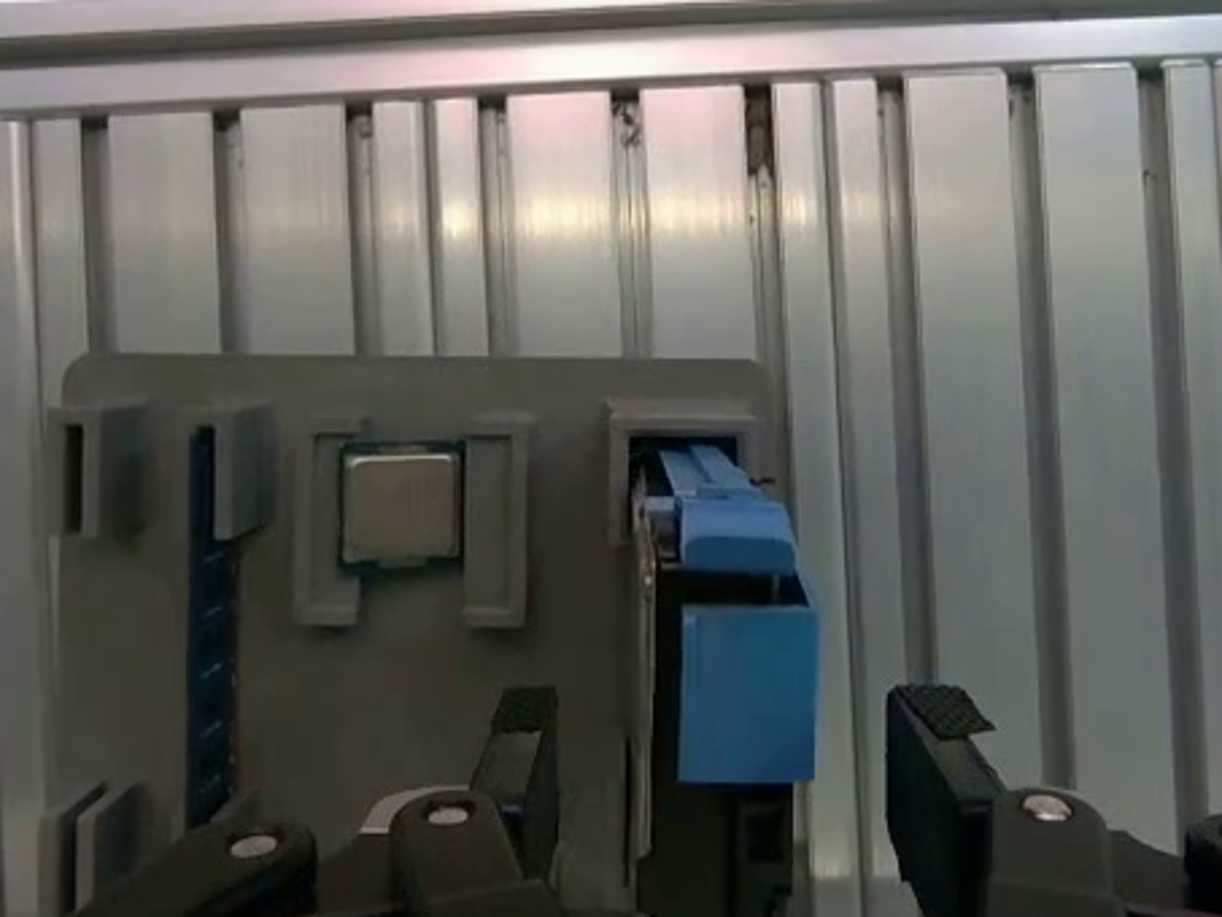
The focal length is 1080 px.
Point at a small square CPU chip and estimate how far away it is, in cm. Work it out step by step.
Location: (397, 503)
Edge pixels: (341, 507), (459, 507)
Span in pixels = 459 - 341 = 118 px
True span ~ 3.3 cm
Depth = focal length * true span / span in pixels = 1080 * 3.3 / 118 = 30.2 cm
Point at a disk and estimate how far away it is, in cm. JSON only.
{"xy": [732, 640], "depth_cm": 15.9}
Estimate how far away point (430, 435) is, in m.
0.306
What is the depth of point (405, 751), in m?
0.306
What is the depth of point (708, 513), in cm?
16.4
